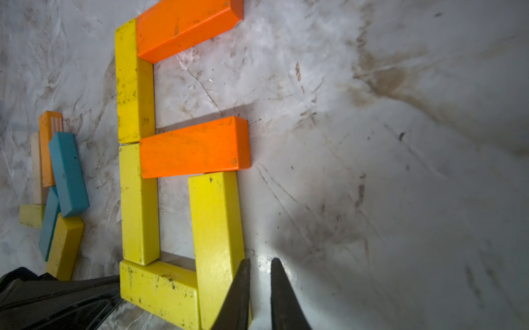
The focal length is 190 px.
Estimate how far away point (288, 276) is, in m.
0.105
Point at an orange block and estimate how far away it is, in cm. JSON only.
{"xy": [175, 24], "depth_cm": 12.4}
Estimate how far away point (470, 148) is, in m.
0.072
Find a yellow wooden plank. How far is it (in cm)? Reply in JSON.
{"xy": [140, 226], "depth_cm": 14.3}
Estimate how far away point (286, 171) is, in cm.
10.5
